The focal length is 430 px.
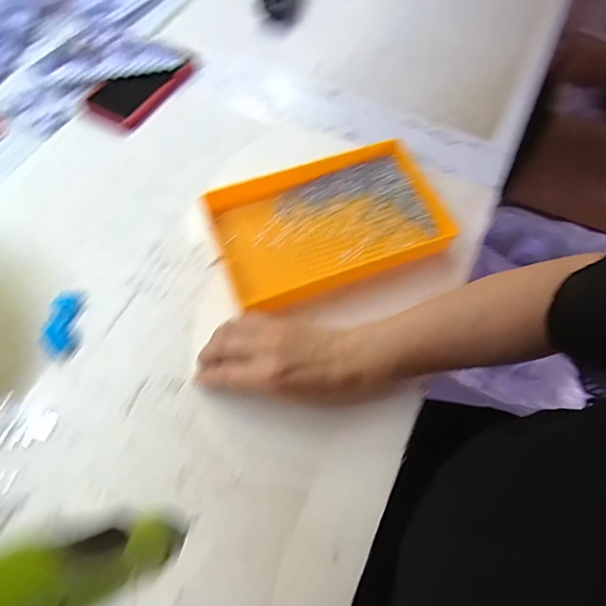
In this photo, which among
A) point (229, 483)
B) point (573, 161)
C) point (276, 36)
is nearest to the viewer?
point (229, 483)

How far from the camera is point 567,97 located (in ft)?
4.178

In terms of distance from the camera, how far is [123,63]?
57.8 centimetres

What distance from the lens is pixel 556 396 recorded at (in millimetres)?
715

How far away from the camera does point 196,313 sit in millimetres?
441

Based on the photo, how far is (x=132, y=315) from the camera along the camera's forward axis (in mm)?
439

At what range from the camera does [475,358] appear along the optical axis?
1.233 ft

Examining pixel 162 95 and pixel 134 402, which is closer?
pixel 134 402

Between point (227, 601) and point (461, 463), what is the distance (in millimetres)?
237

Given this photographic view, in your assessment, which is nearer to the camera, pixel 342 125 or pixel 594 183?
pixel 342 125

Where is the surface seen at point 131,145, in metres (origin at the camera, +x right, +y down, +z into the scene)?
(-0.215, -0.197, 0.539)

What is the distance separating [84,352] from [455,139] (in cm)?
50.8

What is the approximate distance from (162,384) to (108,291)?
12.3cm

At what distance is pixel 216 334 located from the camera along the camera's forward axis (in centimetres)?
39.0

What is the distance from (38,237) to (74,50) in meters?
0.286

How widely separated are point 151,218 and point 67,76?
9.84 inches

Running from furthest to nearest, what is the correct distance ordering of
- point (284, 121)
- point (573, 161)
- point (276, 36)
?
point (573, 161) → point (276, 36) → point (284, 121)

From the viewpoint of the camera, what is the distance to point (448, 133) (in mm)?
563

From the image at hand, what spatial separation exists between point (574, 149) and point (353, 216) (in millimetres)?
835

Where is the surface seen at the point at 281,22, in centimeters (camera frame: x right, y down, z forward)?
(-3.3, -43.2, 66.4)

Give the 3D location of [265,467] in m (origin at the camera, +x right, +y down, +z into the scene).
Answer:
(-0.033, 0.145, 0.377)

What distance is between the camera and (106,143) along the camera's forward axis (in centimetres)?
54.0

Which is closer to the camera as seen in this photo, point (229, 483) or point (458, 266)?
point (229, 483)
